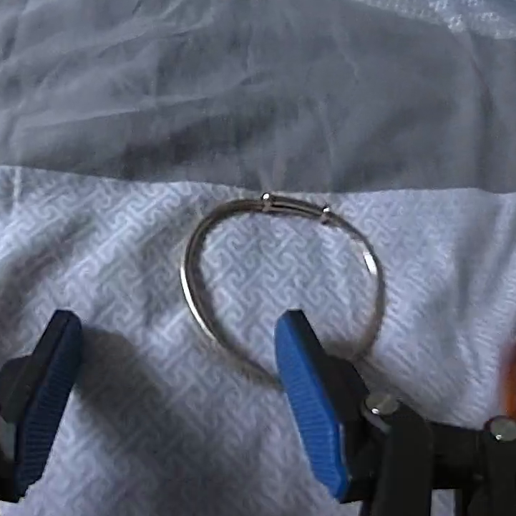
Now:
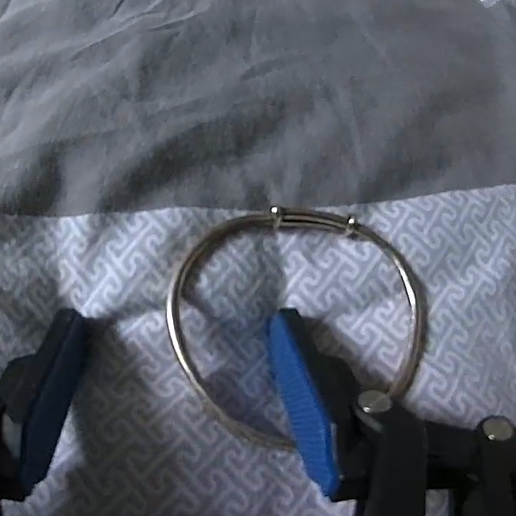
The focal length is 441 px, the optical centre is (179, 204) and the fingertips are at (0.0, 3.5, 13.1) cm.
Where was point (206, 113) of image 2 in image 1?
[212, 110]
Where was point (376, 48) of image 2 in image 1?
[351, 66]
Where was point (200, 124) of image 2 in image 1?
[208, 119]
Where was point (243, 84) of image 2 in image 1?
[242, 89]
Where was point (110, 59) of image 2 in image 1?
[131, 59]
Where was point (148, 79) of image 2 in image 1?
[165, 79]
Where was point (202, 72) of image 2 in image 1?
[208, 76]
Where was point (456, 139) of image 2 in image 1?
[412, 149]
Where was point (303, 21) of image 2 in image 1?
[291, 38]
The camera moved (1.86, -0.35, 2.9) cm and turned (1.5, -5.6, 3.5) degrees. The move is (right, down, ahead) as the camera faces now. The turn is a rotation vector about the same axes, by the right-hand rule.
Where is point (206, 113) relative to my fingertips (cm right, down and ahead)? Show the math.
Match in image 1: (212, 110)
Lens distortion: small
Corrected for the turn = (212, 110) rotated by (-1.5, 5.6, -3.5) degrees = (250, 118)
Shift in x = 250 - 206 = 44 px
Pixels from centre = 250 - 179 = 71 px
Depth = (focal length * move right - pixels from centre * move ahead) / shift = (441 * 1.86 - 71 * 2.9) / 44 = (820.26 - 205.9) / 44 = 614.36 / 44 = 14.0 cm
Right of the camera = (x - centre x) * depth / focal length = (206 - 179) * 14.0 / 441 = 0.9 cm
Down from the camera = (y - centre y) * depth / focal length = (113 - 204) * 14.0 / 441 = -2.9 cm
From the fingertips = (right, down, depth) - fingertips = (0.9, -2.9, 14.0) - (0.0, 3.5, 13.1) = (0.9, -6.4, 0.9) cm
Between the fingers? no
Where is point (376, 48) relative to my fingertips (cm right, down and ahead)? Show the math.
Match in image 1: (351, 66)
Lens distortion: too large to triangulate
Depth by eye ~ 16.6 cm
Right of the camera ~ 8.4 cm
Down from the camera ~ -6.7 cm
From the fingertips = (right, down, depth) - fingertips = (8.4, -6.7, 16.6) - (0.0, 3.5, 13.1) = (8.4, -10.2, 3.5) cm
Between the fingers? no
